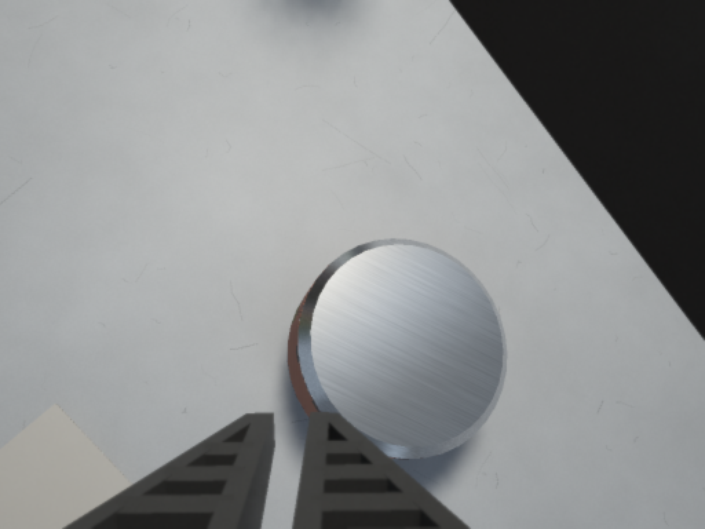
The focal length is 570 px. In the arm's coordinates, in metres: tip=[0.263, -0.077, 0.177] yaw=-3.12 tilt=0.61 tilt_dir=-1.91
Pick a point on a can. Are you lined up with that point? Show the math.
Can: at (400, 347)
Spot straight below the gripper: (241, 440)
Offset right in the picture: about 0.055 m
Offset up in the picture: about 0.033 m
Picture right, in the arm's axes = (cos(yaw), sin(yaw)) = (cos(-3.12), sin(-3.12)) = (-1.000, -0.022)
Picture up, in the arm's axes = (-sin(yaw), cos(yaw)) = (0.022, -1.000)
Move = offset right * picture right + offset up * picture up = 0.055 * (-1.000, -0.022) + 0.033 * (0.022, -1.000) = (-0.054, -0.034) m
Target = tip + move = (0.263, -0.077) + (-0.054, -0.034) = (0.209, -0.111) m
Length of the move = sqrt((-0.054)^2 + (-0.034)^2) = 0.064 m
Lined up (within 0.02 m)? 0.064 >= 0.02, so no
